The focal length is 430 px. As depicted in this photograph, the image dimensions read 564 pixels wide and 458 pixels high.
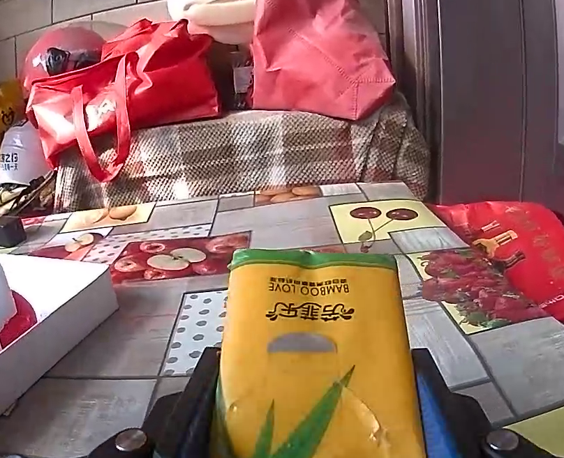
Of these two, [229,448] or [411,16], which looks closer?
[229,448]

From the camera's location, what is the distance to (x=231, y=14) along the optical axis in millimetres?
798

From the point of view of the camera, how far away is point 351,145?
0.726 m

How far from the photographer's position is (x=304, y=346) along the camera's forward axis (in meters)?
0.104

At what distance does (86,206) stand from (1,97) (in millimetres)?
459

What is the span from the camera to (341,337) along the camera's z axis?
0.347ft

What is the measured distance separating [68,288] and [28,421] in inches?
6.35

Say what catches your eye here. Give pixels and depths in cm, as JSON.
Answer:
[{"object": "fruit-patterned bench", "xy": [546, 367], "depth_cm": 22.4}, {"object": "yellow tissue pack", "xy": [315, 353], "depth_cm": 10.3}]

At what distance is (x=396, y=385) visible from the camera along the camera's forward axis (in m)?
0.097

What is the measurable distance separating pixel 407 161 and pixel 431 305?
467 millimetres

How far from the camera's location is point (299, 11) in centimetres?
71.1

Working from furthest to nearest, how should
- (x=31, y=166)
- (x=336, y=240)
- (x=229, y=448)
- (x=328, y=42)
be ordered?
(x=31, y=166), (x=328, y=42), (x=336, y=240), (x=229, y=448)

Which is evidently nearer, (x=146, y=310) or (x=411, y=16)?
(x=146, y=310)

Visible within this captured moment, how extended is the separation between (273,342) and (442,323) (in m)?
0.228

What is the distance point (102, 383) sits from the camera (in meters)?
0.273

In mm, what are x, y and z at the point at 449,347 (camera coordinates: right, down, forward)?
(112, 79, 265)

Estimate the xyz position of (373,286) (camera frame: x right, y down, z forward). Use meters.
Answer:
(0.026, 0.016, 0.121)

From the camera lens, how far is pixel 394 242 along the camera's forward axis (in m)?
0.458
